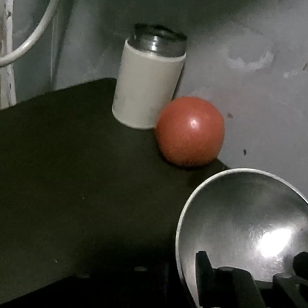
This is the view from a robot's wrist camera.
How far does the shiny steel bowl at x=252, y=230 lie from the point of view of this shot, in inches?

6.9 in

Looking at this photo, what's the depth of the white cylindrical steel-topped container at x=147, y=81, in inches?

10.5 in

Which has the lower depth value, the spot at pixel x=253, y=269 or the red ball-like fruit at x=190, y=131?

The spot at pixel x=253, y=269

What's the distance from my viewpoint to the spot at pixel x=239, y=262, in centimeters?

16.3 cm

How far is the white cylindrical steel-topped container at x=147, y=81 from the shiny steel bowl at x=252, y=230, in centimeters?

17.7 cm

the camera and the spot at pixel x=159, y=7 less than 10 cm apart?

No

